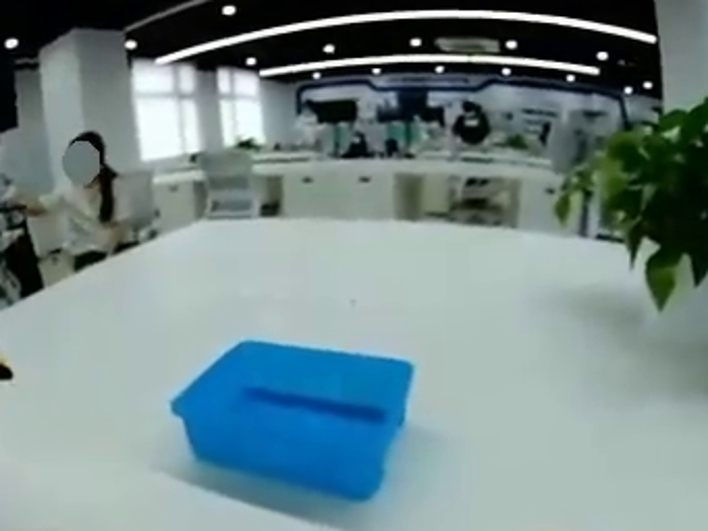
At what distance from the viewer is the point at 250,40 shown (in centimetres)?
520.8

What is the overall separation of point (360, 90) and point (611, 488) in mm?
5747

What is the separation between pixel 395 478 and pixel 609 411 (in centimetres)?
22.9

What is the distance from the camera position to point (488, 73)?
16.986 feet

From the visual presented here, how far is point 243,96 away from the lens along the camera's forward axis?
554.8 centimetres

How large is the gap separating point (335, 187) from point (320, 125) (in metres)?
2.954

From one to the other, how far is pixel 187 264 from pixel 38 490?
631mm

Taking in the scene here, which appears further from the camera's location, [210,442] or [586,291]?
[586,291]

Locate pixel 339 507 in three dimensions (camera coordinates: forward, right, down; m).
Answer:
(0.269, -0.007, 0.165)

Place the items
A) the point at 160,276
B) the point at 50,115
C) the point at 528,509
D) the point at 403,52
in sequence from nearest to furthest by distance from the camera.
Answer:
the point at 528,509, the point at 160,276, the point at 50,115, the point at 403,52

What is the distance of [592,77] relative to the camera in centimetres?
487.1

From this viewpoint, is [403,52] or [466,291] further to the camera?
[403,52]

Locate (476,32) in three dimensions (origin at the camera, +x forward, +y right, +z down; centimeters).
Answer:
(509.8, 168.0, -313.0)

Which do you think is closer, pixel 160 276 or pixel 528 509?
pixel 528 509

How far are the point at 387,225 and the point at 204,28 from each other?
196.69 inches

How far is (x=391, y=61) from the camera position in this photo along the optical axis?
5.316 metres

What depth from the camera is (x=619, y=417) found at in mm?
348

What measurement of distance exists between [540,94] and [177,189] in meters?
4.560

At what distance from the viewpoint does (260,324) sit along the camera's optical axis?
56.3 centimetres

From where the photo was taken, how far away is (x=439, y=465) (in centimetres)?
30.9

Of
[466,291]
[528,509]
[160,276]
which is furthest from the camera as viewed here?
[160,276]

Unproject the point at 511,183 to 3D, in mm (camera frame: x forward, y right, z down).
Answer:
(2703, 1025, -553)

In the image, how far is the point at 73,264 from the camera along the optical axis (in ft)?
6.439
